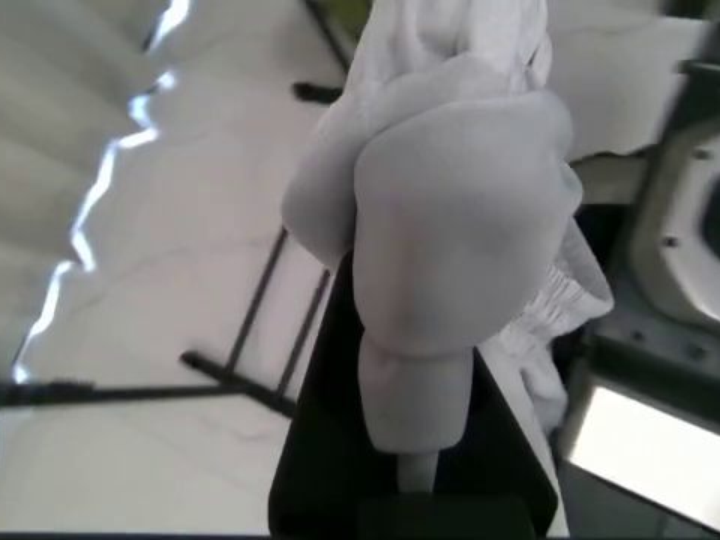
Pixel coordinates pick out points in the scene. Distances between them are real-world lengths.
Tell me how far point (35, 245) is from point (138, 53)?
0.595 meters

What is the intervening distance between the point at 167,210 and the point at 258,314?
425mm

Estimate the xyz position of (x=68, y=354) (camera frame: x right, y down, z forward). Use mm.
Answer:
(-808, 236, 1300)

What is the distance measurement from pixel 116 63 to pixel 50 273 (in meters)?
0.613

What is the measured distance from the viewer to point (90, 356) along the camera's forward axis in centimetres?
127.9

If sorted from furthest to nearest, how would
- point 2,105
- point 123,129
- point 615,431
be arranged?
point 123,129, point 2,105, point 615,431

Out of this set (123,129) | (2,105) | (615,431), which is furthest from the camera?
(123,129)

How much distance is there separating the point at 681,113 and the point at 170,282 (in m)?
1.176

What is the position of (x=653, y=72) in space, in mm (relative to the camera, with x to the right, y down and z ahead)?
(553, -373, 932)

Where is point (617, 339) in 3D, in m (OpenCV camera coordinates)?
(0.163, 0.044, 0.312)

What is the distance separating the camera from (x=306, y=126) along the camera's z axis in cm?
122.9

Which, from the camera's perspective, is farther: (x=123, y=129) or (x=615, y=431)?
(x=123, y=129)

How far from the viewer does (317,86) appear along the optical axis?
121.1 centimetres

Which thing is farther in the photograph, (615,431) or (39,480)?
(39,480)

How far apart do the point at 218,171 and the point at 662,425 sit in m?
1.204

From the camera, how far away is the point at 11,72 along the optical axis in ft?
3.535

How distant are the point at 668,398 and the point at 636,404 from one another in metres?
0.025

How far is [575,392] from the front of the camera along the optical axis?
301 millimetres

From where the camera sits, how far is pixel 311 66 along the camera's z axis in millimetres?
1275

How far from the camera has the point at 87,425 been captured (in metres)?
1.231

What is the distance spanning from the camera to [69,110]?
1232mm

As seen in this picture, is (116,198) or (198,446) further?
(116,198)

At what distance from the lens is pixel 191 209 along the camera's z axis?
4.227 feet
